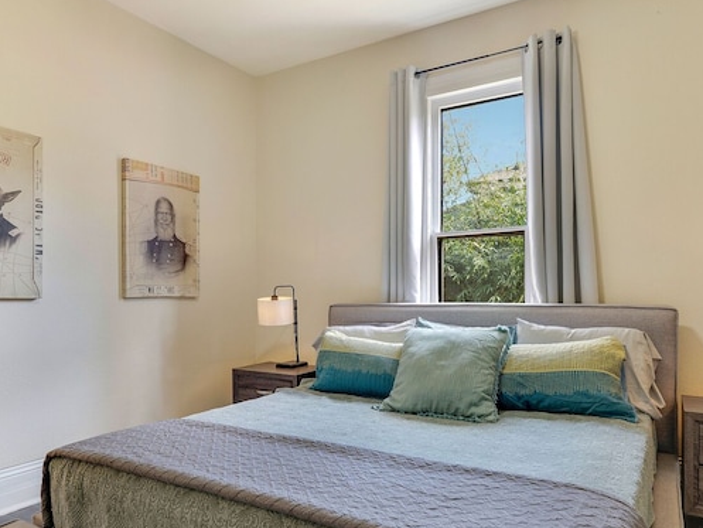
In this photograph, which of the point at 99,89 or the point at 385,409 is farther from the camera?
the point at 99,89

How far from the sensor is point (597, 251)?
111 inches

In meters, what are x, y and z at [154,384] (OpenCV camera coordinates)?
(-1.29, 0.79, 3.35)

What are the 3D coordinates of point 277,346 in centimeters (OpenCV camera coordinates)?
(-58, 65, 404)

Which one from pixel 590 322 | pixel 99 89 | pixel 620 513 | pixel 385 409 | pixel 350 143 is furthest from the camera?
pixel 350 143

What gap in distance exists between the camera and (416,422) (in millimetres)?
2015

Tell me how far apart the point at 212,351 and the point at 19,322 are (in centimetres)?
136

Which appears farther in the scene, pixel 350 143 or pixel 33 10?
pixel 350 143

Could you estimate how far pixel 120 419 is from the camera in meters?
3.13

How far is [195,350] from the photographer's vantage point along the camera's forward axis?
3.65m

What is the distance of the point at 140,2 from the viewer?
316 centimetres

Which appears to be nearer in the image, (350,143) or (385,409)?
(385,409)

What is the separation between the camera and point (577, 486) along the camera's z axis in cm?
127

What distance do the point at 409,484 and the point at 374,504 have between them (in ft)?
0.54

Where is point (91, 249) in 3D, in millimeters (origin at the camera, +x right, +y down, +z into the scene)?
(-1513, -79, 3012)

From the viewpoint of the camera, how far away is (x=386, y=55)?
3629 millimetres

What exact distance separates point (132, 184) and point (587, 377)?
109 inches

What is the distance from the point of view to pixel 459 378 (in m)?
2.13

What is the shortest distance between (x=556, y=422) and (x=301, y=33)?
2.91 m

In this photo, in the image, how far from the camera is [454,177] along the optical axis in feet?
11.2

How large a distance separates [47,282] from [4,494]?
109 centimetres

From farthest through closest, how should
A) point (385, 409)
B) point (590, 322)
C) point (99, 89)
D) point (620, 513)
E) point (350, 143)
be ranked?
1. point (350, 143)
2. point (99, 89)
3. point (590, 322)
4. point (385, 409)
5. point (620, 513)

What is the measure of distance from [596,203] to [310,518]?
2.43 m
